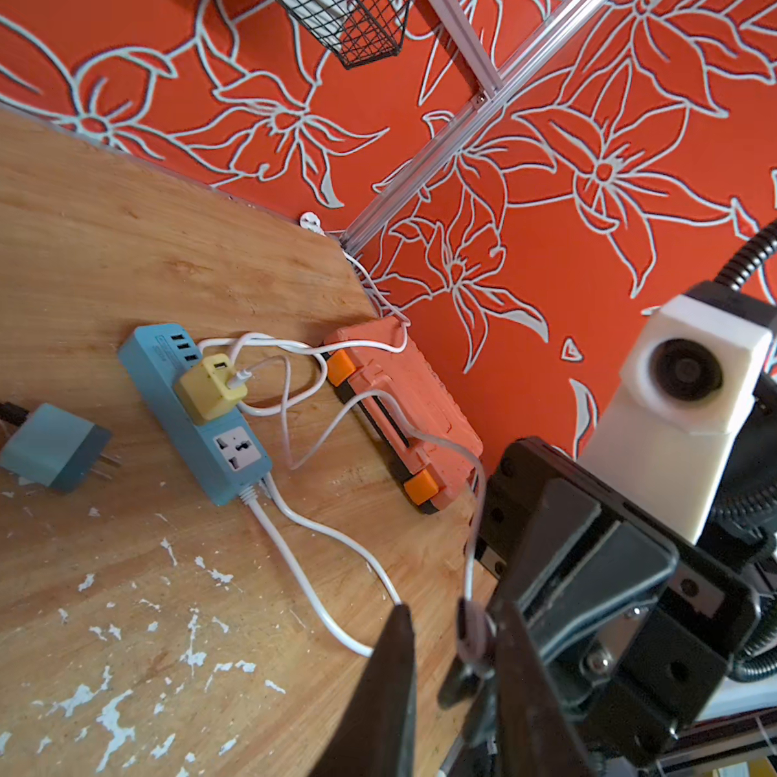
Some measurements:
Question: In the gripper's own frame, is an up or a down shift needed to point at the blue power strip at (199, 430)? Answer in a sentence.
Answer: It's down.

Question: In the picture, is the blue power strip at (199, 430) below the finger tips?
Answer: No.

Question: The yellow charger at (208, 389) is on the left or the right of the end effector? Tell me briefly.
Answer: Left, I think.

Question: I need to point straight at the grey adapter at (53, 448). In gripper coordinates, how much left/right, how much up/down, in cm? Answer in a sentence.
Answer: The sideways and vertical offset from the gripper's axis to the grey adapter at (53, 448) is 25.8 cm left and 7.9 cm down.

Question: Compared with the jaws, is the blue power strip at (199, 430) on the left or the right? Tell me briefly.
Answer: Going by the photo, left.

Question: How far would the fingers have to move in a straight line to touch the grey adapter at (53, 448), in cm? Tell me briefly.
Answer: 32.0 cm in a straight line.

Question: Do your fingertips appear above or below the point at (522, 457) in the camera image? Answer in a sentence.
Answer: The fingertips appear below the point at (522, 457) in the camera image.

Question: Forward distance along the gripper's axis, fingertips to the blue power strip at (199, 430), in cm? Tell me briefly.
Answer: Roughly 24.8 cm ahead of the tips.

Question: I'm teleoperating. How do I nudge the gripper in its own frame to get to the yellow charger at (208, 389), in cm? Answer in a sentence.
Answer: Shift 19.6 cm left, 8.1 cm down and 25.0 cm forward.

